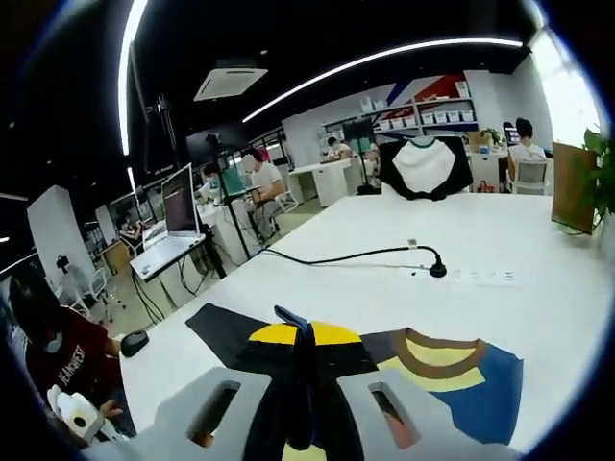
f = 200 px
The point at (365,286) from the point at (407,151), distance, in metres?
0.798 m
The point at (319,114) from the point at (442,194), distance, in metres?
5.661 m
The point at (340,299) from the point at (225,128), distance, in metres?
2.017 m
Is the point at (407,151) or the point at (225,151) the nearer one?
the point at (407,151)
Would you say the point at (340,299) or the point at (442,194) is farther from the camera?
the point at (442,194)
